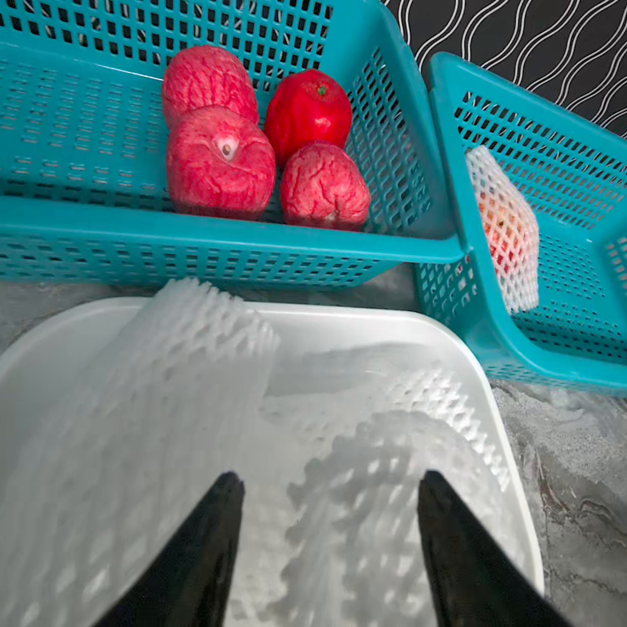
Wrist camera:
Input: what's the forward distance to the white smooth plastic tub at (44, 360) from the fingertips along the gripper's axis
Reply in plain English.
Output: About 5.7 centimeters.
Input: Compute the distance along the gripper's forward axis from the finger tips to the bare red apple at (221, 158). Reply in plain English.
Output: Still 17.0 centimeters.
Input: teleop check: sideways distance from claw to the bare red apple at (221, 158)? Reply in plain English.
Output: 7.1 centimeters to the left, more or less.
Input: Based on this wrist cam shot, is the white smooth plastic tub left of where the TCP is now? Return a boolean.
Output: true
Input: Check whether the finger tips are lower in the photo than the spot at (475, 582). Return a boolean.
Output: False.
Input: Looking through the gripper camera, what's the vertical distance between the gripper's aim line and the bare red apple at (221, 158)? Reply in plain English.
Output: I'd say 6.1 centimeters up.
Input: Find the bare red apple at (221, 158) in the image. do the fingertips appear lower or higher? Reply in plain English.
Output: The fingertips are lower in the image.
